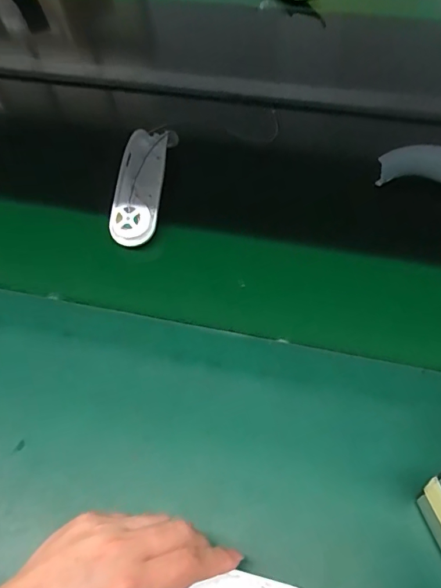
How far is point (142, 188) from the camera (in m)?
0.521
